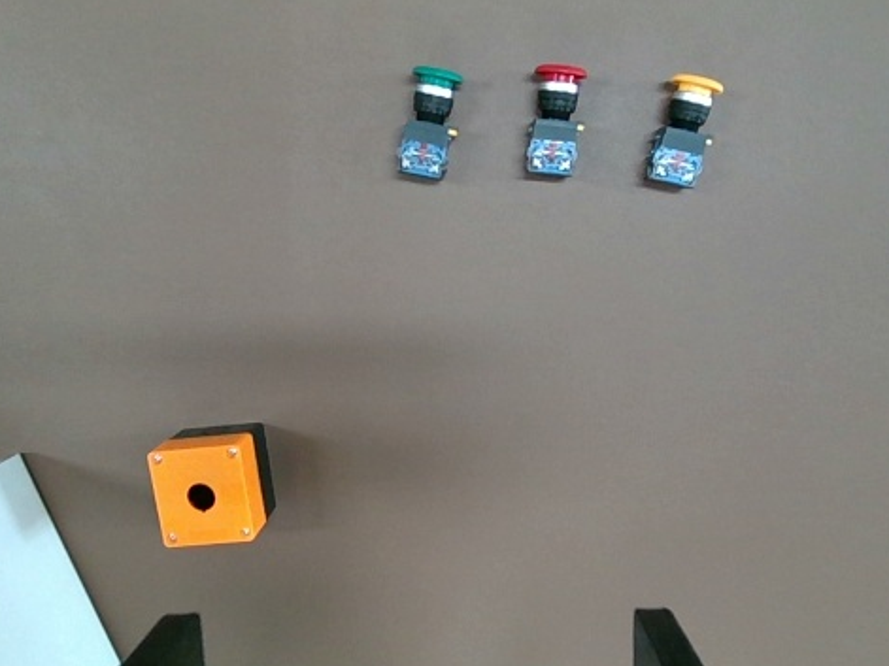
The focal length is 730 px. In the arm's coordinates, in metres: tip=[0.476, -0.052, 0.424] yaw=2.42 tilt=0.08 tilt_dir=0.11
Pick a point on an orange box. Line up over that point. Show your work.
Orange box: at (212, 487)
Where the gripper would land: (475, 339)
Error right in the picture ≈ -0.199 m
Error up in the picture ≈ -0.102 m
Picture right, in the arm's axes = (cos(yaw), sin(yaw)) = (cos(2.42), sin(2.42)) = (-0.751, 0.661)
Picture up, in the arm's axes = (-sin(yaw), cos(yaw)) = (-0.661, -0.751)
Move = error right × picture right + error up × picture up = -0.199 × (-0.751, 0.661) + (-0.102) × (-0.661, -0.751) = (0.217, -0.055) m
Target = tip + move = (0.476, -0.052) + (0.217, -0.055) = (0.693, -0.107) m
Distance to move = √(0.217² + (-0.055)²) = 0.224 m
Lined up before the move (within 0.02 m)? 0.224 ≥ 0.02, so no
